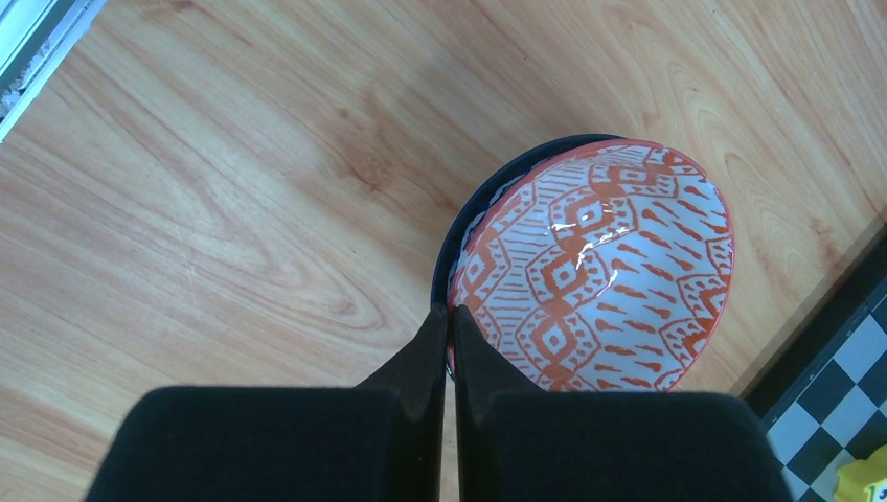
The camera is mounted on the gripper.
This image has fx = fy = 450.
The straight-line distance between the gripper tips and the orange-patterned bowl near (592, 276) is 53 mm.
